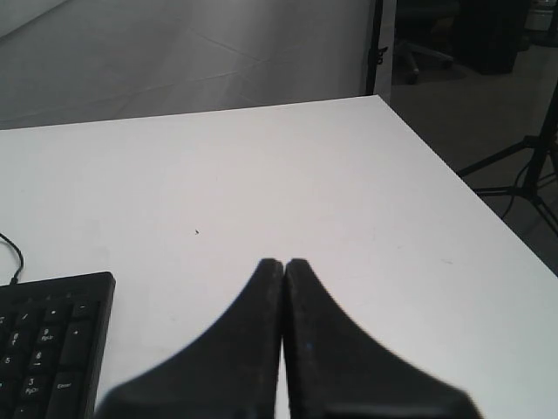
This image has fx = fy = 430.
**Roughly how far is pixel (370, 187) from pixel (292, 15) in the actual scene? Round it.**
Around 74 cm, point to point.

**Along the viewing direction, how far away is pixel (421, 266)? Round it.**
That's 38 cm.

**Would you say pixel (82, 102) is behind pixel (497, 182), depth-wise, from the camera's view? Reply YES or NO.**
NO

**In this picture, how far from the camera is pixel (294, 159)? Round it.**
Around 54 cm.

**distance from camera to pixel (370, 187)? Round it.**
The camera is 49 cm from pixel (370, 187).

